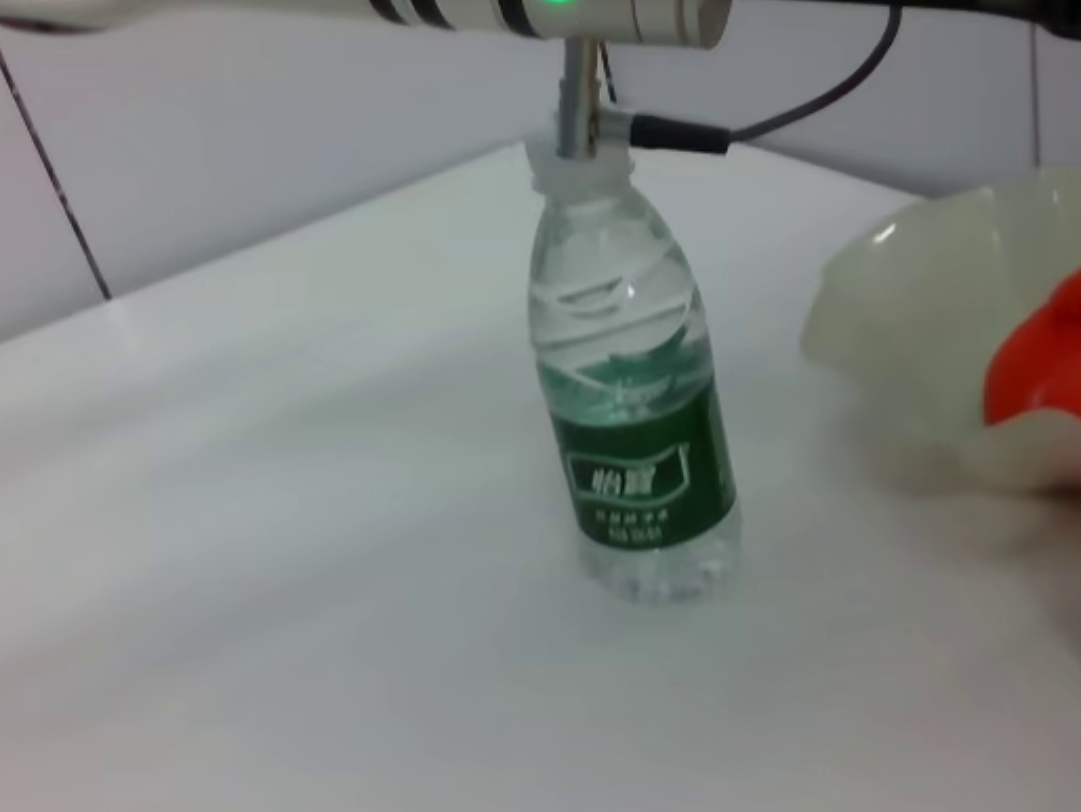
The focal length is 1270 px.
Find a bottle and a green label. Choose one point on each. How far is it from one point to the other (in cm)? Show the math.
Bottle: at (615, 299), depth ≈ 40.7 cm
Green label: at (650, 484), depth ≈ 43.2 cm
Offset in the image plane ≈ 6.2 cm
Depth offset = 43.2 - 40.7 = 2.5 cm
Distance = sqrt(offset in the image plane^2 + depth offset^2) = sqrt(6.2^2 + 2.5^2) = 6.7 cm
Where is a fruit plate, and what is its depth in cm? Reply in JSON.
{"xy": [918, 306], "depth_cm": 55.1}
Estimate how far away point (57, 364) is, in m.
0.793
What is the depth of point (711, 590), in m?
0.459
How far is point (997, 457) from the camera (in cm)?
43.9
